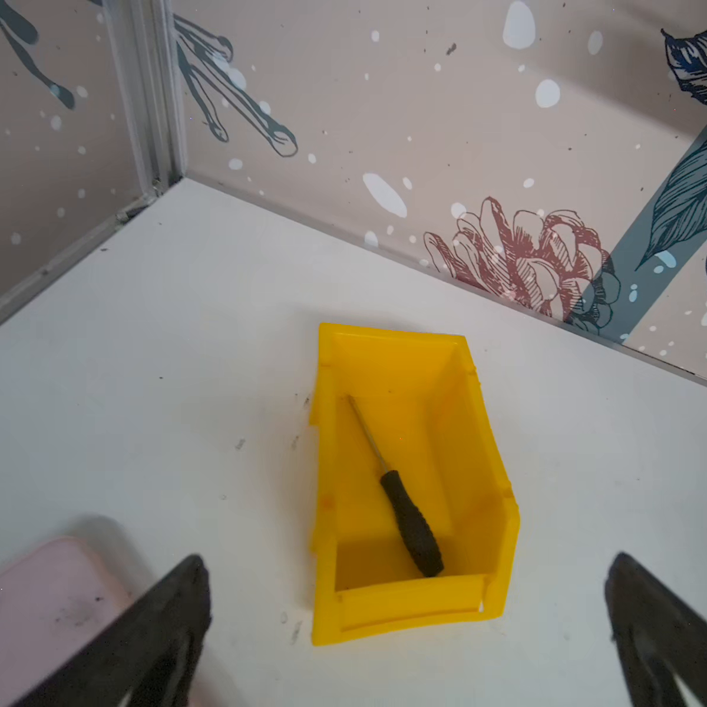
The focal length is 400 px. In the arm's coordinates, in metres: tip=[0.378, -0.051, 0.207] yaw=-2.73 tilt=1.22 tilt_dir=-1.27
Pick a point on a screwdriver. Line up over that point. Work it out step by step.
Screwdriver: at (408, 505)
Where the gripper would land: (305, 668)
Gap right in the picture ≈ 0.059 m
Gap up in the picture ≈ 0.089 m
Picture right, in the arm's axes = (cos(yaw), sin(yaw)) = (cos(-2.73), sin(-2.73)) = (-0.916, -0.400)
Picture up, in the arm's axes = (-sin(yaw), cos(yaw)) = (0.400, -0.916)
Move = gap right × picture right + gap up × picture up = 0.059 × (-0.916, -0.400) + 0.089 × (0.400, -0.916) = (-0.018, -0.105) m
Goal = tip + move = (0.378, -0.051) + (-0.018, -0.105) = (0.360, -0.156) m
Distance to move = √((-0.018)² + (-0.105)²) = 0.107 m
Lined up before the move (within 0.02 m)? 0.107 ≥ 0.02, so no
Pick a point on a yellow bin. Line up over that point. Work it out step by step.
Yellow bin: at (479, 428)
Where the gripper would land: (305, 668)
Gap right in the picture ≈ 0.093 m
Gap up in the picture ≈ 0.120 m
Picture right, in the arm's axes = (cos(yaw), sin(yaw)) = (cos(-2.73), sin(-2.73)) = (-0.916, -0.400)
Picture up, in the arm's axes = (-sin(yaw), cos(yaw)) = (0.400, -0.916)
Move = gap right × picture right + gap up × picture up = 0.093 × (-0.916, -0.400) + 0.120 × (0.400, -0.916) = (-0.037, -0.147) m
Goal = tip + move = (0.378, -0.051) + (-0.037, -0.147) = (0.341, -0.198) m
Distance to move = √((-0.037)² + (-0.147)²) = 0.152 m
Lined up before the move (within 0.02 m)? 0.152 ≥ 0.02, so no
